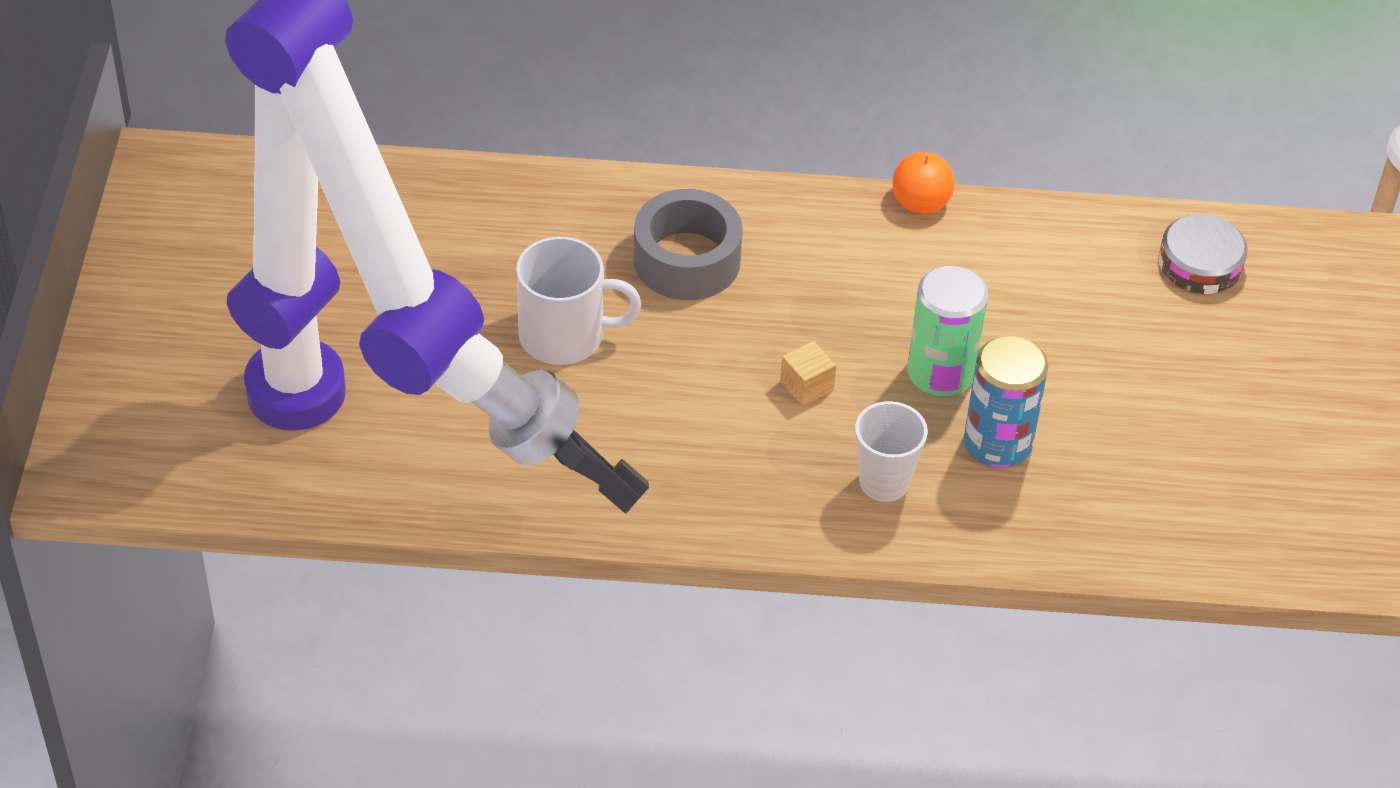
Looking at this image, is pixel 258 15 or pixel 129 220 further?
pixel 129 220

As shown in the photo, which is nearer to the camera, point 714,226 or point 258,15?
point 258,15

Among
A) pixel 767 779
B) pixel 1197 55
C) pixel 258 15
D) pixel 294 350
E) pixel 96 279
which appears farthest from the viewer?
pixel 1197 55

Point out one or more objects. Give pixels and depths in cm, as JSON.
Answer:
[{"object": "can", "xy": [1005, 401], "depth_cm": 251.9}]

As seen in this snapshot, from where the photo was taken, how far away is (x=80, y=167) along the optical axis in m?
2.694

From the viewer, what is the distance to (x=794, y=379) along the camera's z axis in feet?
8.626

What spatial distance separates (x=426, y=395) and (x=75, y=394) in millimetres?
333

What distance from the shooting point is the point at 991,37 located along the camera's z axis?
431.6cm

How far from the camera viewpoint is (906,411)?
254.3cm

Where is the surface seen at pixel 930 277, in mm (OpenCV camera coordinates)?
(217, -110, 2587)

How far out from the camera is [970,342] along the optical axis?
259.7 centimetres

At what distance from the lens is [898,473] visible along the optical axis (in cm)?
252.7

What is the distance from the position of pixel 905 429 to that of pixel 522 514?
36.4cm

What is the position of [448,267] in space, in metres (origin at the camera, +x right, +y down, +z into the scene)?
(-0.251, -0.126, 2.742)

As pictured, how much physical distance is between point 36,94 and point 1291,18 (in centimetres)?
197.2

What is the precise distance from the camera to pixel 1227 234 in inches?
108.50

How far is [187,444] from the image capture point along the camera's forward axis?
2.587 meters

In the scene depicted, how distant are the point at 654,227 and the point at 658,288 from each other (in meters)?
0.067
